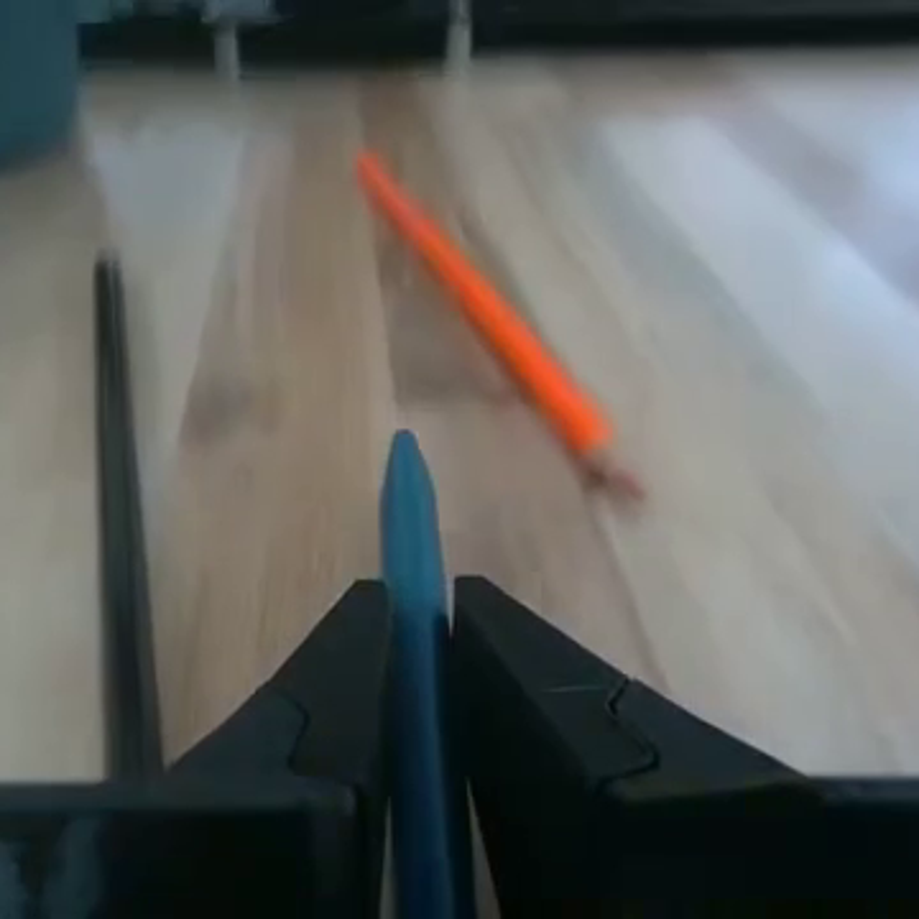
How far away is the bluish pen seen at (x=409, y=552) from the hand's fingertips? 0.7 centimeters
